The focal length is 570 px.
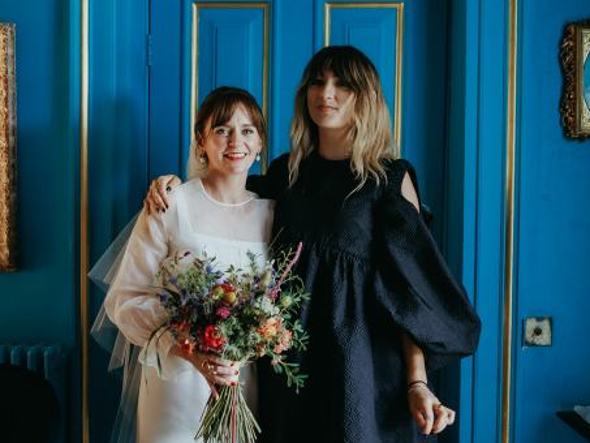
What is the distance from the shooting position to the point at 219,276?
133 centimetres

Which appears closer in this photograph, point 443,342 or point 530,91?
point 443,342

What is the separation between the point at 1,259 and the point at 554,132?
6.54ft

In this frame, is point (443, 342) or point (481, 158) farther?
point (481, 158)

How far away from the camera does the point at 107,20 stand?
1.97m

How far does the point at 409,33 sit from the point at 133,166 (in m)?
1.12

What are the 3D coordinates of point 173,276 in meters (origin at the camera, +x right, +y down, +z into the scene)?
(-0.31, 0.14, 1.42)

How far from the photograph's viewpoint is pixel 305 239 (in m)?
1.58

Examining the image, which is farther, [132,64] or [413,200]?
[132,64]

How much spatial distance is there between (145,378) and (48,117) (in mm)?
1053

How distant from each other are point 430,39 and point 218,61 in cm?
78

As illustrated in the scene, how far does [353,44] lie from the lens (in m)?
2.11

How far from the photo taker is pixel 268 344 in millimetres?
1336

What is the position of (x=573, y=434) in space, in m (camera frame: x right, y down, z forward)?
(0.97, 0.75, 2.03)

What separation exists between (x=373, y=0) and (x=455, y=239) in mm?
914

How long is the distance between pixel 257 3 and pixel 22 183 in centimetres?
108

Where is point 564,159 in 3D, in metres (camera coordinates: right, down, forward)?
(0.93, -0.21, 2.02)

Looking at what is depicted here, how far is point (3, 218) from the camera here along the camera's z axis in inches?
78.5

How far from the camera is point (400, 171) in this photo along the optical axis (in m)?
1.61

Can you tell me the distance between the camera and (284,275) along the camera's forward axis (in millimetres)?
1362

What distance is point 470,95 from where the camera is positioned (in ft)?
6.45
